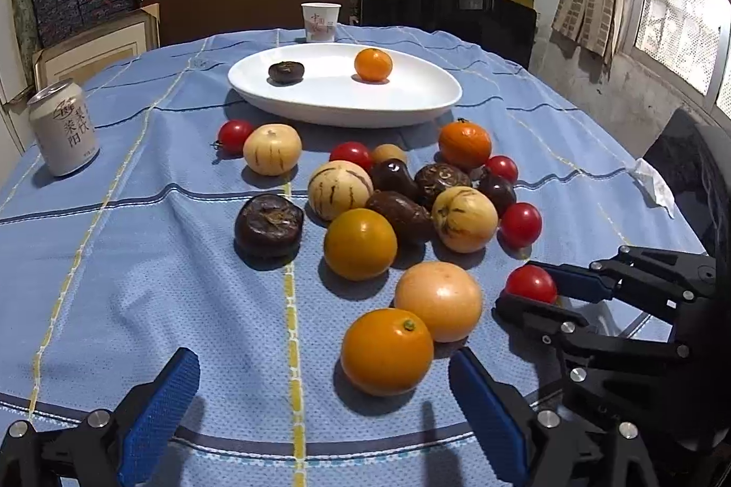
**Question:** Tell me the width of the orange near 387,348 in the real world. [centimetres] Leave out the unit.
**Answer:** 3.6

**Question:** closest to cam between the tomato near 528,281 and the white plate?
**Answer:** tomato

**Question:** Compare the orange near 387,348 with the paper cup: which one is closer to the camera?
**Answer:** orange

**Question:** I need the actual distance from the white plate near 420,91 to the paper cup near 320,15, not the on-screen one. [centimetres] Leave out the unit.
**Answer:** 29.3

